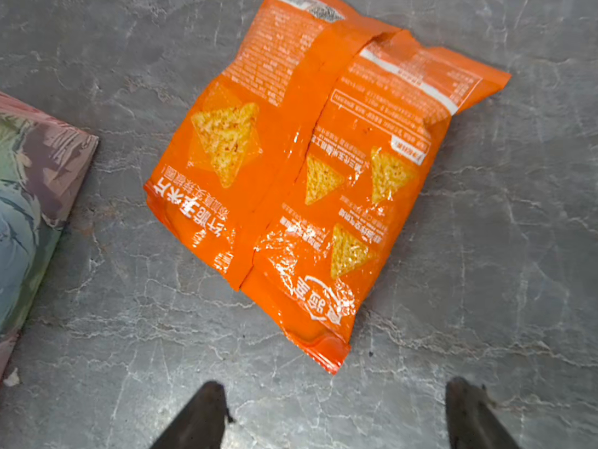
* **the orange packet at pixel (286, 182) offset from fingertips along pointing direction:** 9.3cm
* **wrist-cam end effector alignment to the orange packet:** Left 1.8cm, up 1.4cm
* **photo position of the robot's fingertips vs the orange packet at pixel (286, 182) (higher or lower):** Lower
